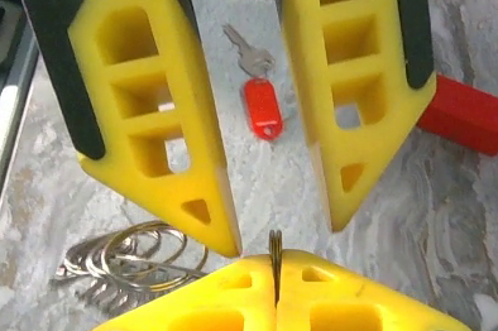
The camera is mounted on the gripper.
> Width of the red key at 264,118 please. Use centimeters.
2.2 cm
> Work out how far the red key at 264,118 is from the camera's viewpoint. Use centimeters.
33.8 cm
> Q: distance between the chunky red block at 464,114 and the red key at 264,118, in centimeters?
13.4 cm
